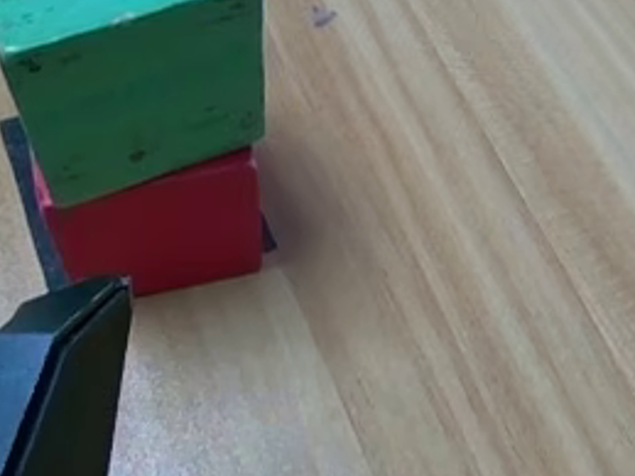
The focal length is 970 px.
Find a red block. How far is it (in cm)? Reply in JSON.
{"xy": [182, 229], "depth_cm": 18.5}
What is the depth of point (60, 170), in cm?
15.8
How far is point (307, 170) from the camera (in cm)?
22.0
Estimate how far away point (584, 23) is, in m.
0.247
